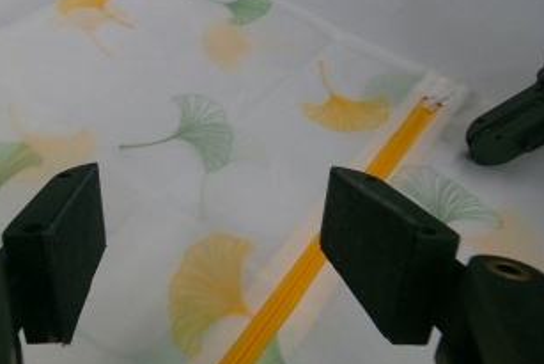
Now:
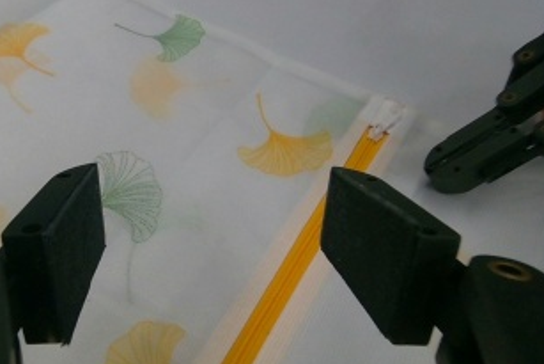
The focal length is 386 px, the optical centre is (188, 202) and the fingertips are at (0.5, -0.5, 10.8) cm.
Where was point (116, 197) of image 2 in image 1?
[191, 132]
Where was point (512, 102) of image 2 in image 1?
out of view
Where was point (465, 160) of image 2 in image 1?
[507, 129]
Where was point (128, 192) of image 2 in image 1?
[202, 129]
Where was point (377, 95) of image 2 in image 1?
[432, 72]
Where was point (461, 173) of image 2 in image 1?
[502, 141]
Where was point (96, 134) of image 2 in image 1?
[171, 79]
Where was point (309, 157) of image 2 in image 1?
[366, 118]
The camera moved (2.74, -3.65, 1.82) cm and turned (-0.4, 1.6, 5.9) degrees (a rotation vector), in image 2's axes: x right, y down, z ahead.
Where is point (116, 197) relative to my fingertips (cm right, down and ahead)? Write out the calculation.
Match in image 1: (191, 132)
Lens distortion: small
Without the rotation = (191, 132) rotated by (0.4, -1.6, -5.9) degrees = (173, 130)
Parallax in y = 130 - 197 = -67 px
Pixels from centre = 130 - 202 = -72 px
Depth = (focal length * move down - pixels from centre * move ahead) / parallax = (386 * (-3.65) - (-72) * 1.82) / (-67) = (-1408.9 - (-131.04)) / (-67) = -1277.86 / (-67) = 19.1 cm
Right of the camera = (x - centre x) * depth / focal length = (116 - 188) * 19.1 / 386 = -3.6 cm
Down from the camera = (y - centre y) * depth / focal length = (197 - 202) * 19.1 / 386 = -0.2 cm
From the fingertips = (right, down, depth) - fingertips = (-3.6, -0.2, 19.1) - (0.5, -0.5, 10.8) = (-4.1, 0.3, 8.3) cm
Between the fingers? no
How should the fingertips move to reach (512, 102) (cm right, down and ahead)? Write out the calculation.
Match in image 1: out of view, so can't triangulate
Depth ≈ 17.8 cm
Right of the camera ≈ 15.2 cm
Down from the camera ≈ -4.7 cm
From the fingertips = (right, down, depth) - fingertips = (15.2, -4.7, 17.8) - (0.5, -0.5, 10.8) = (14.7, -4.2, 7.0) cm
Between the fingers? no
